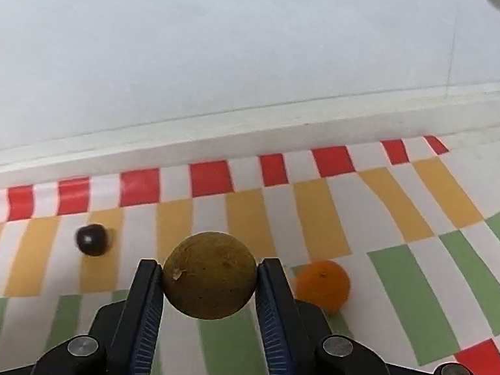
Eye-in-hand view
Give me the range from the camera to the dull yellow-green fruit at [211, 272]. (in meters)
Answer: 0.11 meters
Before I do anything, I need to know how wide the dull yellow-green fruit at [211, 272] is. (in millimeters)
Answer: 27 millimeters
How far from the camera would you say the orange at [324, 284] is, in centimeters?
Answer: 26 centimeters
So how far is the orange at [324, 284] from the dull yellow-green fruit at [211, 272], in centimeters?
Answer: 18 centimeters
